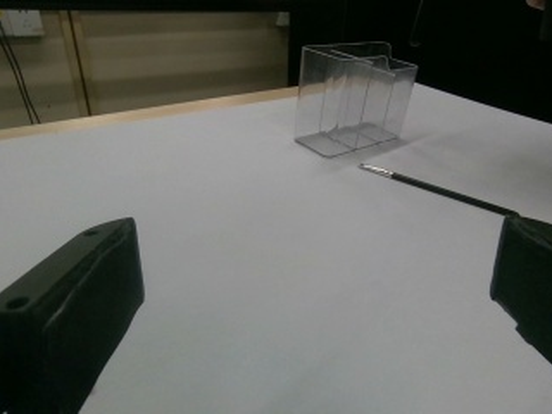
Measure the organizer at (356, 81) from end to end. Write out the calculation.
Real size: about 11.7 cm
Opposite edges: (356, 43), (356, 149)
Size in the image = 149 - 43 = 106 px
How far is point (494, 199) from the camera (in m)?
0.341
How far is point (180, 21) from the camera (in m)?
1.481
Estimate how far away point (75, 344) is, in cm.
6.5
